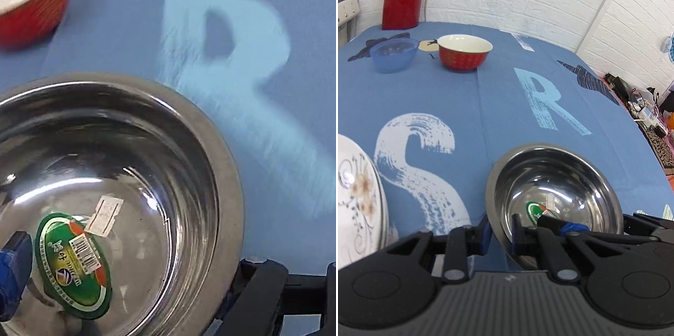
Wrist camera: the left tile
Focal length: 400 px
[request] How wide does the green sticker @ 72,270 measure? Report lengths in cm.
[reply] Approx. 2.5 cm.
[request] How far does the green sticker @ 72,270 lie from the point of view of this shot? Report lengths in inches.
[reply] Approx. 5.6 in.
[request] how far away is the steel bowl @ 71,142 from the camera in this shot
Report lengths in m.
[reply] Approx. 0.179 m.
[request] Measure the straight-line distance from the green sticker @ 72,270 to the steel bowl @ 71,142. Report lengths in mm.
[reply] Approx. 60 mm.
